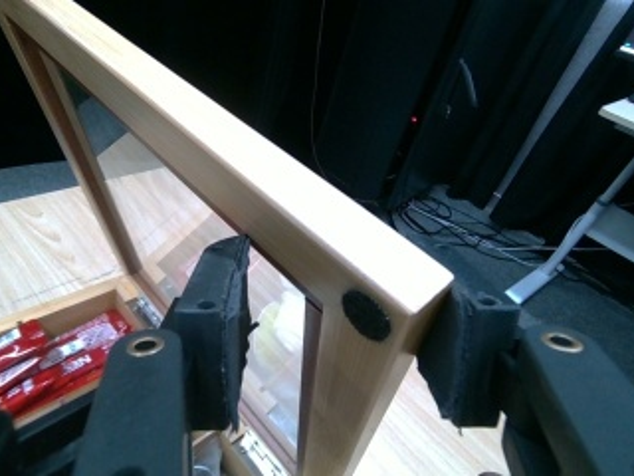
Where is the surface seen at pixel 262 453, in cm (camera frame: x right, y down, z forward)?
(-3.4, 13.2, 26.1)

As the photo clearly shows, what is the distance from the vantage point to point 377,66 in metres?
1.479

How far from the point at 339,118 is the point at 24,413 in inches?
59.23

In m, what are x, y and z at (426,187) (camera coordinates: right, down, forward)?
(0.505, -0.234, 2.030)

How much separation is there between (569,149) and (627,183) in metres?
0.273

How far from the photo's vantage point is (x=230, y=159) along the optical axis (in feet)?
0.292

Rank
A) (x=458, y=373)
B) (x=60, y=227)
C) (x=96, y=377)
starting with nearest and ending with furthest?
(x=458, y=373) < (x=96, y=377) < (x=60, y=227)

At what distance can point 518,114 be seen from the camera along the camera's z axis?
1896mm

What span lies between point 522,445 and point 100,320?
32.4cm

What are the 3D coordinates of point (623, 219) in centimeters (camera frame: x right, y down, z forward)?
(111.3, -6.9, 163.7)

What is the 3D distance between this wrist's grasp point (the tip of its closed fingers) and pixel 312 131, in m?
1.581

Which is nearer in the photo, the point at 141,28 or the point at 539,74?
the point at 141,28

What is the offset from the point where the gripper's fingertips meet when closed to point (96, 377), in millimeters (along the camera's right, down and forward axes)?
(-148, 87, 164)

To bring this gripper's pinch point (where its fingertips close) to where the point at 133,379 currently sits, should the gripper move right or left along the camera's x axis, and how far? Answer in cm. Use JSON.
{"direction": "left", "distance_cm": 2.7}

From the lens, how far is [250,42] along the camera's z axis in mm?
1412

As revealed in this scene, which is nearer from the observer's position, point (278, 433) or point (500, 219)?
point (278, 433)

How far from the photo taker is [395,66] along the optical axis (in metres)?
1.458

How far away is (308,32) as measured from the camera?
55.23 inches

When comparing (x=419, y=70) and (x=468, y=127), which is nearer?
(x=419, y=70)

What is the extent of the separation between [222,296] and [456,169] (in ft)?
7.274

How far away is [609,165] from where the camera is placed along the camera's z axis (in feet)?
5.661

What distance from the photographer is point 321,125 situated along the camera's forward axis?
166.0cm

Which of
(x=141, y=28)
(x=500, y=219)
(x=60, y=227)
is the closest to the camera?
(x=60, y=227)

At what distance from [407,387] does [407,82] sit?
49.62 inches

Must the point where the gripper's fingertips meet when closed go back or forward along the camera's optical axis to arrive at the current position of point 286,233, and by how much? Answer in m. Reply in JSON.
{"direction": "back", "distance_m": 0.029}

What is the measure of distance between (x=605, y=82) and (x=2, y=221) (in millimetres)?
1944

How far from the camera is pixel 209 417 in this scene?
0.244ft
